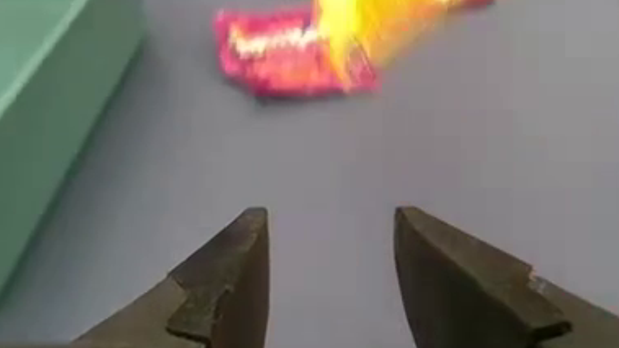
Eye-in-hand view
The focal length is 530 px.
**Can you see whether the spot at pixel column 533, row 116 or the spot at pixel column 613, row 306 is farther from the camera?**
spot at pixel column 533, row 116

**which one closer to camera, the spot at pixel column 451, row 25 or the spot at pixel column 95, row 22?**
spot at pixel column 95, row 22

**Work out how far the spot at pixel column 494, row 242 is from the spot at pixel column 95, row 22. Report lengths in m.**
0.199

**closest to cam between the spot at pixel column 592, row 36 and the spot at pixel column 610, row 263?**
spot at pixel column 610, row 263

